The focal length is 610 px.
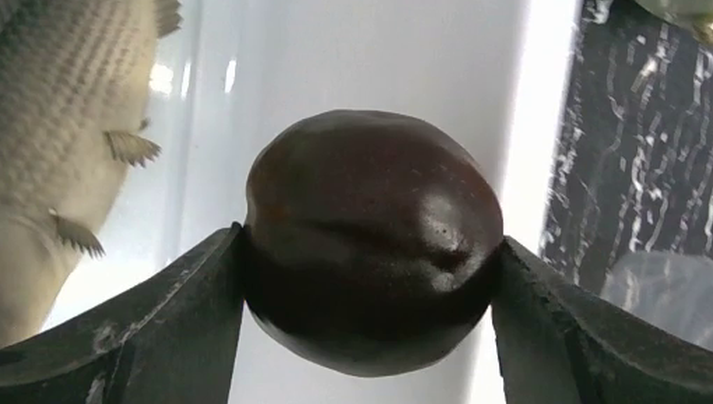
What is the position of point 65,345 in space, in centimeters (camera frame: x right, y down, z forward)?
(-3.7, 1.8, 7.9)

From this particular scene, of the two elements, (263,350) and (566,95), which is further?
(566,95)

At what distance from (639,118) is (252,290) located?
415 millimetres

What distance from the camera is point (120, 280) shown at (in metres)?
0.259

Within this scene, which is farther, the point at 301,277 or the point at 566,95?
the point at 566,95

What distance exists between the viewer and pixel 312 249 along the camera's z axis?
0.394 ft

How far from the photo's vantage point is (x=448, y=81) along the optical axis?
0.607 ft

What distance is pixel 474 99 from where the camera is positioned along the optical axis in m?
0.177

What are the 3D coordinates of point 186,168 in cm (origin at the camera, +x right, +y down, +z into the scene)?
(-7.4, -1.5, 26.4)

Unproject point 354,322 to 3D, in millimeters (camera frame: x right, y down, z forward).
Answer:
(0, 24, 121)

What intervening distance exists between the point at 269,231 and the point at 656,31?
43.2cm

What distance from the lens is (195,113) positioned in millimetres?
262

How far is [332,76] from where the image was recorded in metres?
0.234

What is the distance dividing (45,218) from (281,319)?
0.371 feet

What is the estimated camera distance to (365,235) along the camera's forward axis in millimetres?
117

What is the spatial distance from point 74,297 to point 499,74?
0.621ft

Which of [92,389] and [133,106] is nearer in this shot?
[92,389]

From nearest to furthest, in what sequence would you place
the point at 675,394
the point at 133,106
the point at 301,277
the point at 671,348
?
the point at 675,394 → the point at 671,348 → the point at 301,277 → the point at 133,106

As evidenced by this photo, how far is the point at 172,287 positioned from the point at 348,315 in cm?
3.5

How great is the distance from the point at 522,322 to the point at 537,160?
76 mm

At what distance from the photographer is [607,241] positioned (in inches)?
18.35

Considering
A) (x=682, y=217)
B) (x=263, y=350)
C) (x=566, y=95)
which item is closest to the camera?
(x=263, y=350)

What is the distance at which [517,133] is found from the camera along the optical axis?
0.169 metres
